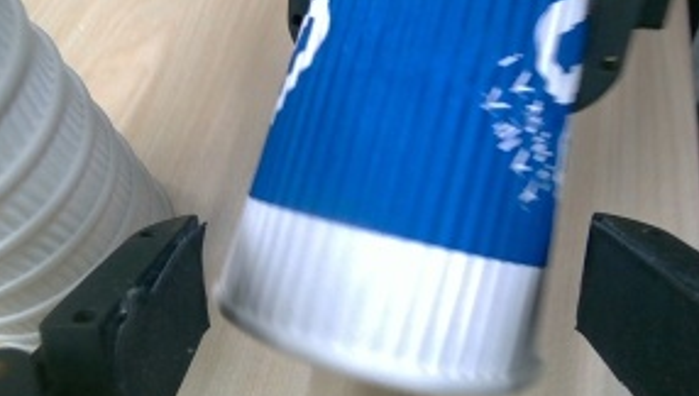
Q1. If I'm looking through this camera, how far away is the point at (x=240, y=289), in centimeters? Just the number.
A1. 9.2

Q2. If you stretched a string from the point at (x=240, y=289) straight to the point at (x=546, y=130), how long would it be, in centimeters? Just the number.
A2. 6.2

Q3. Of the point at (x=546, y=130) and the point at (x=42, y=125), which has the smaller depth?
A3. point at (x=546, y=130)

